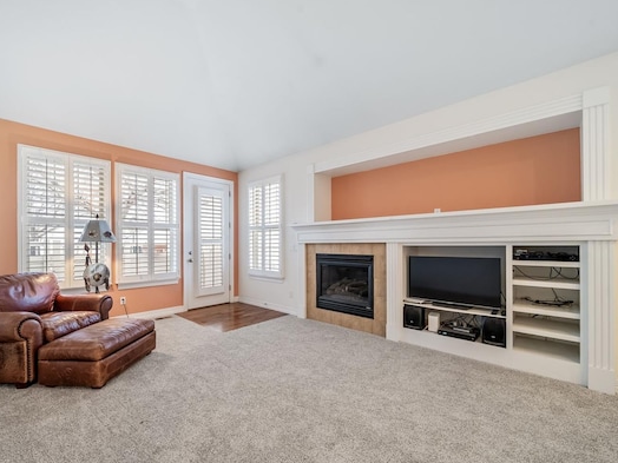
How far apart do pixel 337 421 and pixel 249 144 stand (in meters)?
4.19

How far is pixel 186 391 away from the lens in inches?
89.7

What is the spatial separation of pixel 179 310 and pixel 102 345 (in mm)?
2715

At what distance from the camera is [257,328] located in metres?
4.03

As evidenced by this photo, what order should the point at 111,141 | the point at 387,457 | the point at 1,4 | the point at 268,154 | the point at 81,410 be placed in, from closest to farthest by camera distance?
the point at 387,457, the point at 81,410, the point at 1,4, the point at 111,141, the point at 268,154

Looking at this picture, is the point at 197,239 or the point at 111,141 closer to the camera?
the point at 111,141

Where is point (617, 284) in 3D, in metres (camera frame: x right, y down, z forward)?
(2.45, 0.43, 2.57)

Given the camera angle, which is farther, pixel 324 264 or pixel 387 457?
pixel 324 264

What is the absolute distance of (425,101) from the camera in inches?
136

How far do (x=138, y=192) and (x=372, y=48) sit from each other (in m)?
3.80

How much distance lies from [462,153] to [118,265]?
16.2 feet

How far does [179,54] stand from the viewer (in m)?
3.36

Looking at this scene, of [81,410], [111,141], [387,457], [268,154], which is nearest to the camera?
[387,457]

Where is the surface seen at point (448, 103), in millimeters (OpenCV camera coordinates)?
(1519, -1415, 3405)

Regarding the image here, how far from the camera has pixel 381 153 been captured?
3.94 m

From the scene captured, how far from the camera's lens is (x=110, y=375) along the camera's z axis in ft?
7.72

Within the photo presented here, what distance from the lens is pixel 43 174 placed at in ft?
11.7

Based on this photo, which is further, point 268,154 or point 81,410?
point 268,154

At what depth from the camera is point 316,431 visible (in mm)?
1851

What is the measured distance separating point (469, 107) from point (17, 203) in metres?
5.35

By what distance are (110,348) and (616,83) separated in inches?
184

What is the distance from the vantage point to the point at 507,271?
300cm

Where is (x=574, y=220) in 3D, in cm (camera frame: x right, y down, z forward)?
(217, -9, 262)
